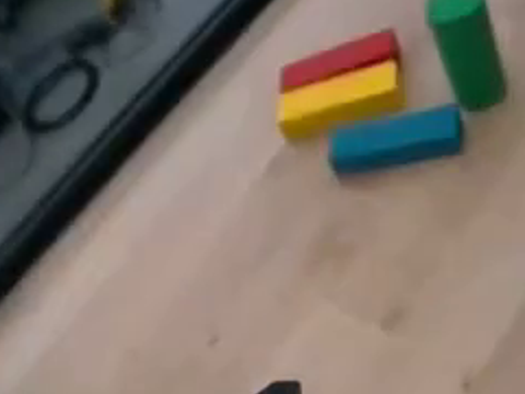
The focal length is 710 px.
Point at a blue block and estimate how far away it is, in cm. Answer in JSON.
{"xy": [410, 136], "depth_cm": 37.6}
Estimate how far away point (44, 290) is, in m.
0.441
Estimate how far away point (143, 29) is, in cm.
239.4
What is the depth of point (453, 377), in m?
0.307
